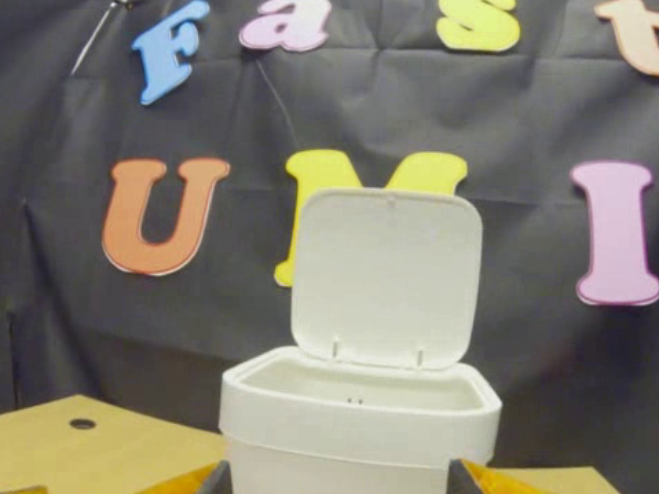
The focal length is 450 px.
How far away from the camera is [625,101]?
27.84 inches

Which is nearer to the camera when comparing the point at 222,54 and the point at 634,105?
the point at 634,105

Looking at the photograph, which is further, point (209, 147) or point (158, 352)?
point (209, 147)

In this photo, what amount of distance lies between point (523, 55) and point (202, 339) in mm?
970

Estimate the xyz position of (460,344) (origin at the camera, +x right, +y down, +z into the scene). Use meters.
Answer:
(0.135, 0.113, 0.429)

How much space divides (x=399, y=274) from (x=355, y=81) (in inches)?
25.12

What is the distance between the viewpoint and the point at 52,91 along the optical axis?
1.006 m

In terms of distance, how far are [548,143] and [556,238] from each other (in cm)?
22.0

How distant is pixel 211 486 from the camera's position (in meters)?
0.119

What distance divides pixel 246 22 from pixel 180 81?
0.256 meters

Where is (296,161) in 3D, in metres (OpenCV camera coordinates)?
(-0.069, -0.200, 0.891)

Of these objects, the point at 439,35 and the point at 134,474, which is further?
the point at 439,35

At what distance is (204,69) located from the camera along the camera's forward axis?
3.383 feet

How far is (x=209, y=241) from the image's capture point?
904 millimetres

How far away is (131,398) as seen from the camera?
34.52 inches

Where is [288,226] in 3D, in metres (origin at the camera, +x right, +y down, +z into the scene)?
(-0.082, -0.047, 0.873)

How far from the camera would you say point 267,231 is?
0.882 meters

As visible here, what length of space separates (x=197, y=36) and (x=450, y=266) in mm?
1037

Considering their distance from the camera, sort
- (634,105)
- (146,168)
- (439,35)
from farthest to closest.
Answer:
(146,168) → (439,35) → (634,105)

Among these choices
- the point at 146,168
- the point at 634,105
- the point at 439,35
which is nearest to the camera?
the point at 634,105

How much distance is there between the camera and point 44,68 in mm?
960

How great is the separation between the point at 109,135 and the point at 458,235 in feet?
3.262

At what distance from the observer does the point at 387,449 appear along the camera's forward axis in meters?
0.246
